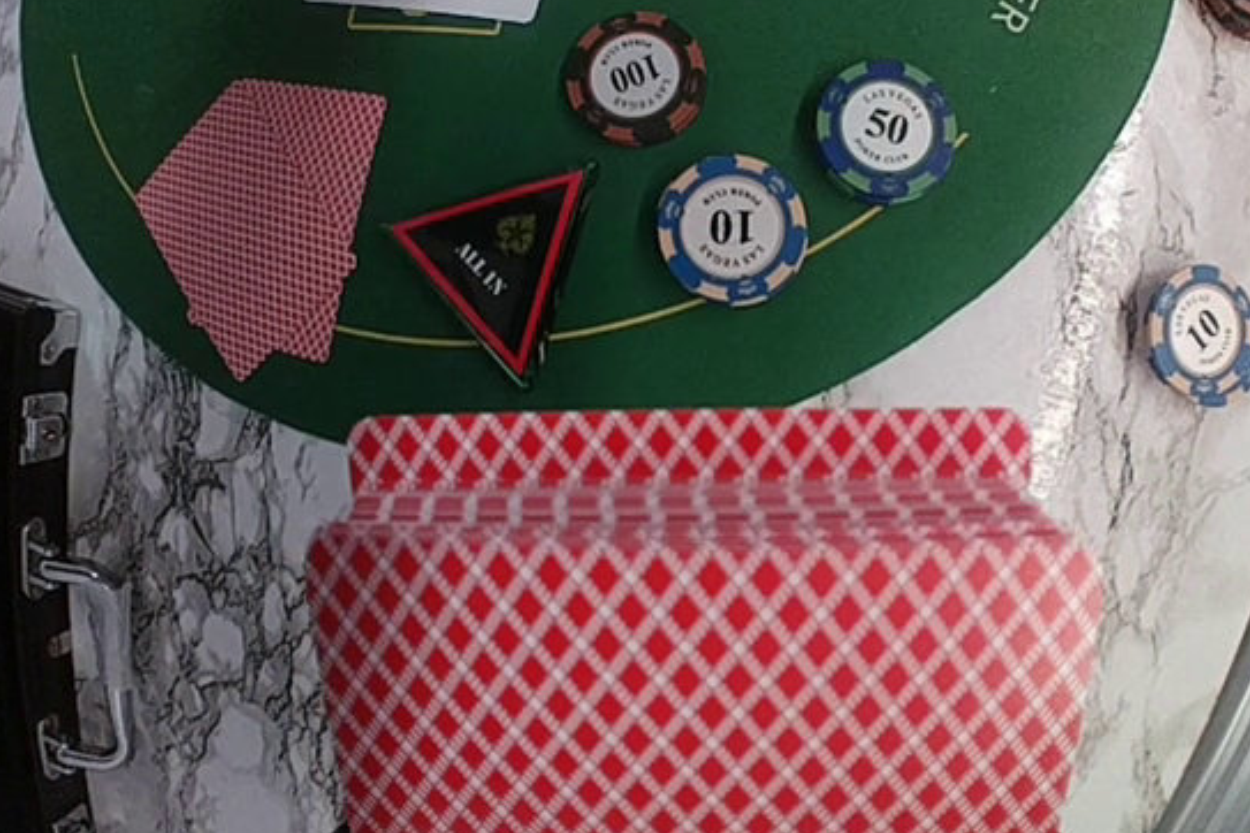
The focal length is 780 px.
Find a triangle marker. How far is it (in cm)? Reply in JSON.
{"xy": [498, 254], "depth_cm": 21.5}
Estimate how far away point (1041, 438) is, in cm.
21.8
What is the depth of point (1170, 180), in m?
0.206
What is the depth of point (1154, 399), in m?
0.213
